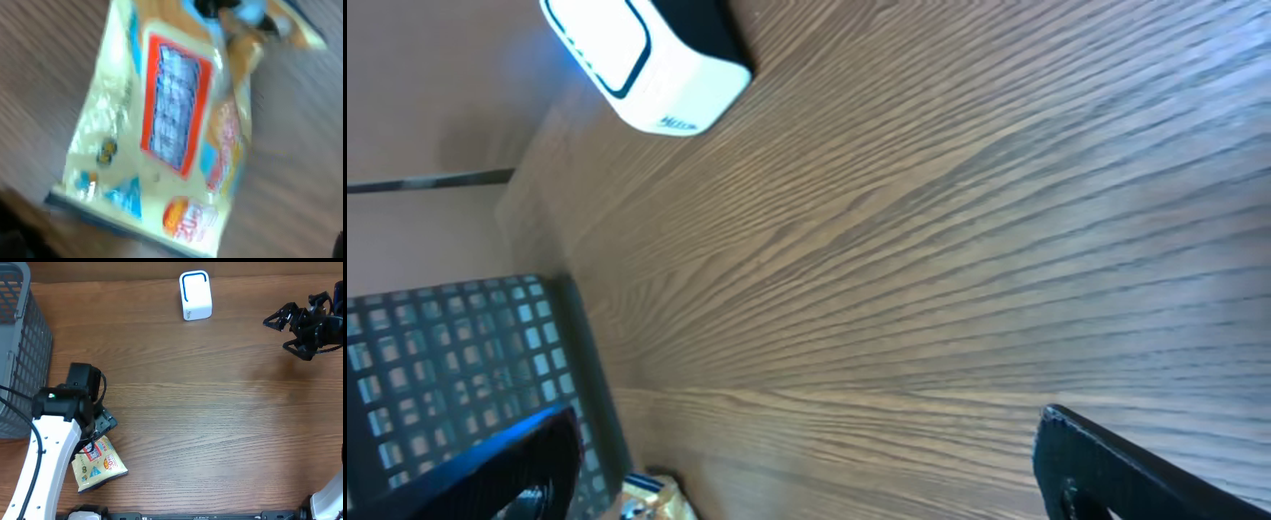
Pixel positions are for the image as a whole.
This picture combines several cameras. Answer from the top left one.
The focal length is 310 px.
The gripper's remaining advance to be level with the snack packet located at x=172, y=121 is 0.103 metres.
